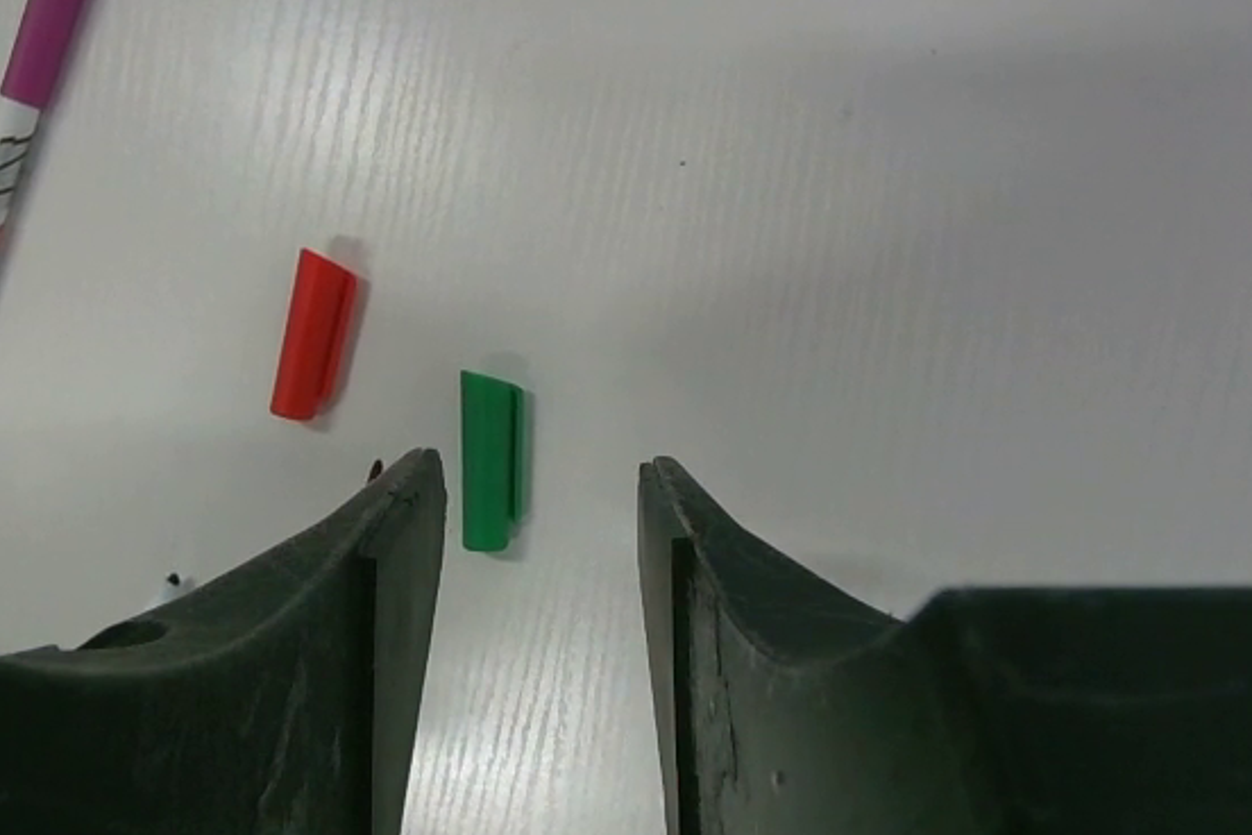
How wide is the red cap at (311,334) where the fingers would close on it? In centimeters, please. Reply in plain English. Maybe 1.6cm.
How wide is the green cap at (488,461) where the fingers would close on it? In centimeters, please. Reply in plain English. Maybe 1.5cm.
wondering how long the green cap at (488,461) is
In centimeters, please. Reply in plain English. It's 4.0cm long.
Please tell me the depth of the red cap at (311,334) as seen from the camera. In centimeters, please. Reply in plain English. About 21.8cm from the camera.
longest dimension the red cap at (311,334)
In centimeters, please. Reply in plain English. I'd put the red cap at (311,334) at 4.1cm.
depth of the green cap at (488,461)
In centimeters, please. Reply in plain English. It's 20.6cm away.
